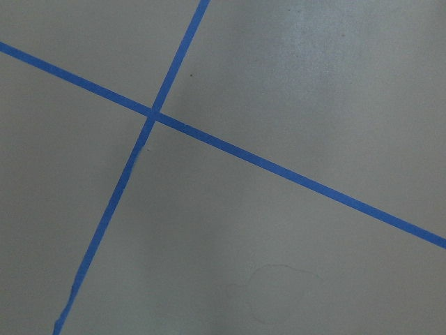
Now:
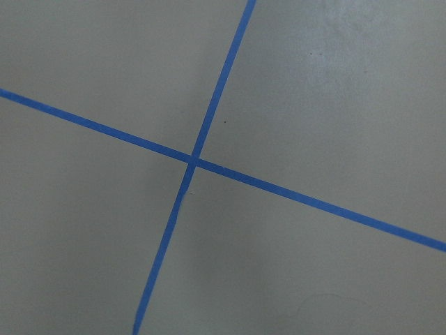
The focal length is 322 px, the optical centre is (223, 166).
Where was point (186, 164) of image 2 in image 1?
[145, 117]
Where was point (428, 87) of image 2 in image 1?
[405, 59]
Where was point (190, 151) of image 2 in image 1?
[150, 103]
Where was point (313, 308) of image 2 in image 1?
[266, 278]
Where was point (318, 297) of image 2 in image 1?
[272, 267]
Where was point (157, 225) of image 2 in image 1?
[108, 181]
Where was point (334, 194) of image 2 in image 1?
[299, 162]
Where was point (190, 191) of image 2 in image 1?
[147, 147]
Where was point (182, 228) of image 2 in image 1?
[135, 186]
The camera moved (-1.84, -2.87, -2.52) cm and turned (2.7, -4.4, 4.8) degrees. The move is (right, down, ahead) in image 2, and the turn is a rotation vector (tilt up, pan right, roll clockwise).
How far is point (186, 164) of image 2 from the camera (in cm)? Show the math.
Match in image 1: (145, 117)
Lens distortion: small
With the camera's turn undone = (145, 117) rotated by (-2.7, 4.4, -4.8) degrees = (168, 139)
Parallax in y = 139 - 164 = -25 px
Pixels from centre = 139 - 166 = -27 px
Depth = (focal length × move down - pixels from centre × move ahead) / parallax = (322 × (-2.87) - (-27) × (-2.52)) / (-25) = (-924.14 - 68.04) / (-25) = -992.18 / (-25) = 39.7 cm
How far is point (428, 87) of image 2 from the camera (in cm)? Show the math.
Match in image 1: (405, 59)
Lens distortion: small
With the camera's turn undone = (405, 59) rotated by (-2.7, 4.4, -4.8) degrees = (426, 55)
Parallax in y = 55 - 87 = -32 px
Pixels from centre = 55 - 166 = -111 px
Depth = (focal length × move down - pixels from centre × move ahead) / parallax = (322 × (-2.87) - (-111) × (-2.52)) / (-32) = (-924.14 - 279.72) / (-32) = -1203.86 / (-32) = 37.6 cm
